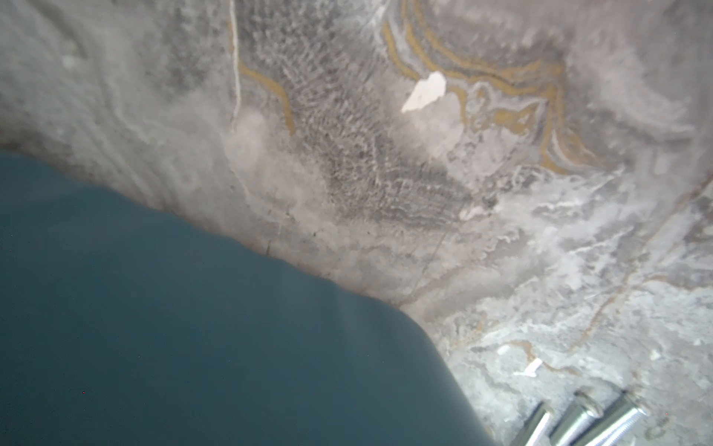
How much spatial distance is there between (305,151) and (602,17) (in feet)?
0.278

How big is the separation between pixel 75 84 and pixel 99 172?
2.0cm

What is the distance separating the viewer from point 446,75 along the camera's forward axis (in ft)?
0.220

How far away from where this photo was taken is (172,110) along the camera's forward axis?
0.065m

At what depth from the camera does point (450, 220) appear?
0.269ft

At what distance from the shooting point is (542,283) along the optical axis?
0.094 meters

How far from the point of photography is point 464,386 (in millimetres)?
111

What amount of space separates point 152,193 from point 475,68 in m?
0.096

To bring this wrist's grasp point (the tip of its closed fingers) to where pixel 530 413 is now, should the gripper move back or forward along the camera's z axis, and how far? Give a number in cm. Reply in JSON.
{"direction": "forward", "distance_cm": 2.7}

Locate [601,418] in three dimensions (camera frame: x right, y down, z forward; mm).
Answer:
(130, 93, 126)

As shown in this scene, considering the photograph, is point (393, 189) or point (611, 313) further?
point (611, 313)

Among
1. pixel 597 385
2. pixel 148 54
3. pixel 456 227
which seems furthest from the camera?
pixel 597 385

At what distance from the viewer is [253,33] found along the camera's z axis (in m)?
0.061

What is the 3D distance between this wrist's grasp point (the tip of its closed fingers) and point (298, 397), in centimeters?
4.4

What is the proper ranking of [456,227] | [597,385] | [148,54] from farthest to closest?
[597,385] → [456,227] → [148,54]

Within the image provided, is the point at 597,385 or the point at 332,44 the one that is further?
the point at 597,385

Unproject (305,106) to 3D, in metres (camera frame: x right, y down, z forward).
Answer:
(-0.011, -0.029, 0.067)

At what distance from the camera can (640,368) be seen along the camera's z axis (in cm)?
11.6

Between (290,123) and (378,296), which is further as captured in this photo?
(378,296)

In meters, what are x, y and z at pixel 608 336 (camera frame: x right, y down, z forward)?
(0.113, 0.046, 0.107)

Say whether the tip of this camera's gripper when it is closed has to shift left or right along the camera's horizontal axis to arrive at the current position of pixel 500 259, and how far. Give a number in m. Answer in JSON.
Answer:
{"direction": "right", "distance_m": 0.055}

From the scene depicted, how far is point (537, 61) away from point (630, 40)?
0.084ft

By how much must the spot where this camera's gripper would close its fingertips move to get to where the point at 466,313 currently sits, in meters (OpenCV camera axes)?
(0.046, -0.018, 0.001)

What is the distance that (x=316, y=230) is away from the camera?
8.0 cm

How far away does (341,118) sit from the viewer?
0.069m

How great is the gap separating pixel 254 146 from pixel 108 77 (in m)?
0.037
